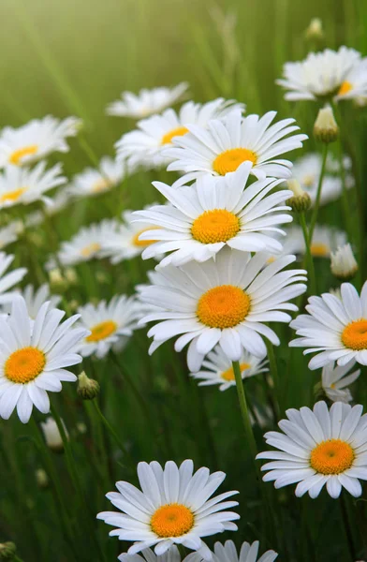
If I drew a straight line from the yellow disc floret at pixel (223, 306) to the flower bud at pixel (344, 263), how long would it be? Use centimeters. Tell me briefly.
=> Around 8.2 centimetres, point to point.
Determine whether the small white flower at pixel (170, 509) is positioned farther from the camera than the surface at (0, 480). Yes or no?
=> no
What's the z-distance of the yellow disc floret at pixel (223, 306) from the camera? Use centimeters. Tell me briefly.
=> Close to 36.2 centimetres.
